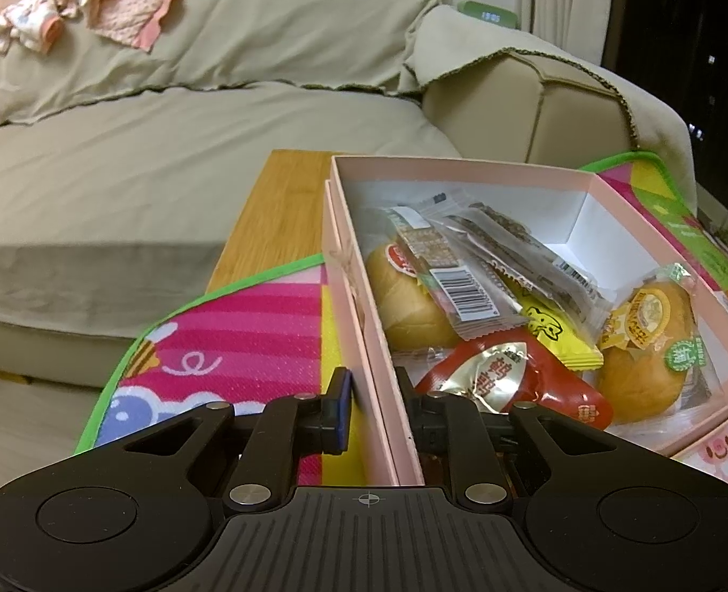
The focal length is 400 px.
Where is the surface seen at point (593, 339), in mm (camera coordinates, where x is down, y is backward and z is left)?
(20, -158, -102)

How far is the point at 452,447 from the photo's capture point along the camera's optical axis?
76 mm

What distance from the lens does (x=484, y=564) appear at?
4.4 cm

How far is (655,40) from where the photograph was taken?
0.577 m

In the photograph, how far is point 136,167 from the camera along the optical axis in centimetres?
49.0

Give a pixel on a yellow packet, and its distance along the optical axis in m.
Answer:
(554,330), 0.156 m

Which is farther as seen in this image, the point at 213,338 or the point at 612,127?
the point at 612,127

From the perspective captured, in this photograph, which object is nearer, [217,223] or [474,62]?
[217,223]

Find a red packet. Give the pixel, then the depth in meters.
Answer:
(505, 383), 0.135 meters

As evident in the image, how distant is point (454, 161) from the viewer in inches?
8.71

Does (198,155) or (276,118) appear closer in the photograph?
(198,155)

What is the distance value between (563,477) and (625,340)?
0.120m

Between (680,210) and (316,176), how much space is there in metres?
0.475

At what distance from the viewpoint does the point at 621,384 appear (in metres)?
0.144

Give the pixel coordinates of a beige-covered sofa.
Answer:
[153, 143]

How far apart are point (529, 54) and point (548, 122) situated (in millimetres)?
114

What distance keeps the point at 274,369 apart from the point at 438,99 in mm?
684

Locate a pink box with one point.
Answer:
[356,298]

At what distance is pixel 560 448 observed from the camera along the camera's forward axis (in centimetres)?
7.7

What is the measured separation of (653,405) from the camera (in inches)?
5.24

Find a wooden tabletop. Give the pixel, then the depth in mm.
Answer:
(281,207), 312 mm

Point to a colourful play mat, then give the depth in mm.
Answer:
(260,324), 200 mm

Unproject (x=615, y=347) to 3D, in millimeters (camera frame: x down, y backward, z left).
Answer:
(24, -151, -111)
